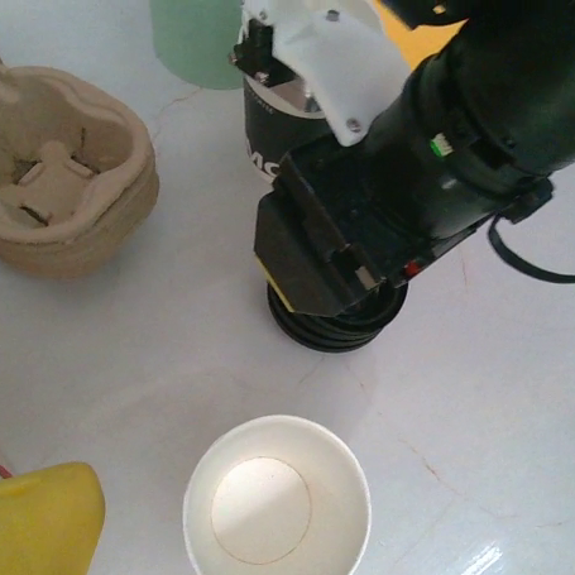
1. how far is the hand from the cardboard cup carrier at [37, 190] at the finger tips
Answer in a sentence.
Measured at the fingertips, my distance to the cardboard cup carrier at [37, 190] is 30.0 centimeters.
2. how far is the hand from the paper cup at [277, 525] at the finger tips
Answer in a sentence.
Measured at the fingertips, my distance to the paper cup at [277, 525] is 24.1 centimeters.
